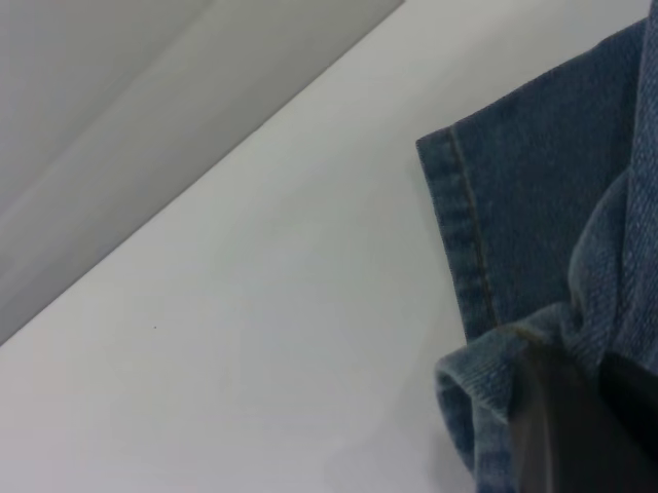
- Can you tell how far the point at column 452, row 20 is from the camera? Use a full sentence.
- Measured from the camera, the point at column 452, row 20 is 296 mm away.
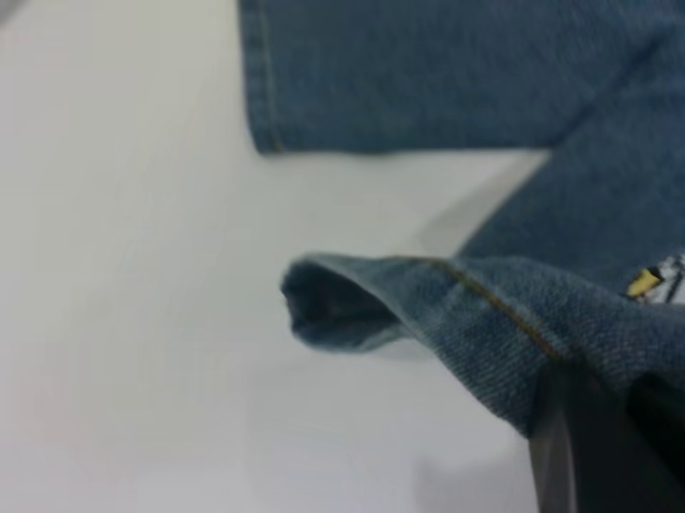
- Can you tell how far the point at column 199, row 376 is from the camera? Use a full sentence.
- Measured from the camera, the point at column 199, row 376 is 368 mm away.
